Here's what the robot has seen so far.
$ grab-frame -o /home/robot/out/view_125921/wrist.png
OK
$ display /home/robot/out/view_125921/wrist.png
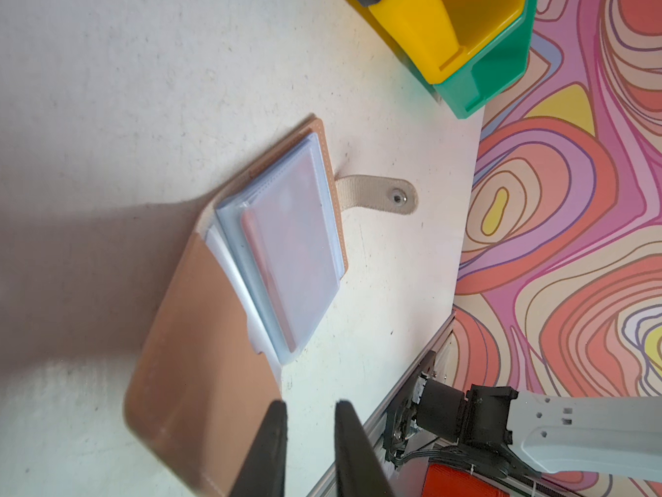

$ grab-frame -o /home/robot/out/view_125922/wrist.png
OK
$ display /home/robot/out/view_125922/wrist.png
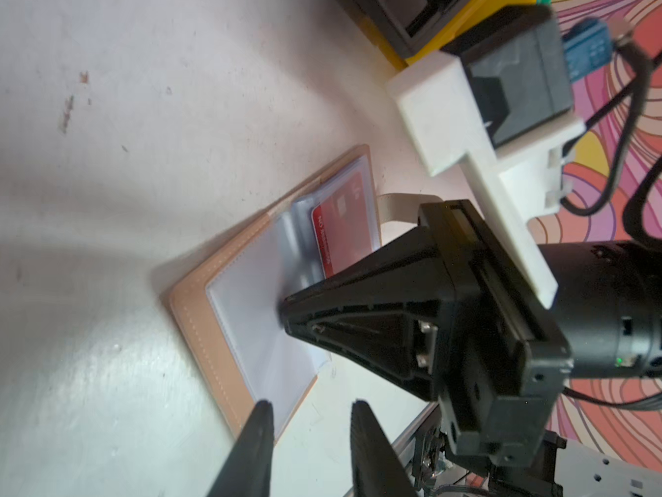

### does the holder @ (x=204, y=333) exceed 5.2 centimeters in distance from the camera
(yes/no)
yes

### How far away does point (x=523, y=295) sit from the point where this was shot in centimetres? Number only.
12.4

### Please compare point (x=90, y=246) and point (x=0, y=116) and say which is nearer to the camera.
point (x=0, y=116)

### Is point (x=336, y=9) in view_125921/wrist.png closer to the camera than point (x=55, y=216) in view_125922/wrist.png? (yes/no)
no

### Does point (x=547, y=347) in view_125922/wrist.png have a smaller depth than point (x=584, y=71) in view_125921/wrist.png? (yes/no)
yes

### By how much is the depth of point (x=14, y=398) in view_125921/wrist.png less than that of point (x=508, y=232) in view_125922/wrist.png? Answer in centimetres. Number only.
3.2

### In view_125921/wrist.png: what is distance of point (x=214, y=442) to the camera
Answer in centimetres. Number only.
9.5

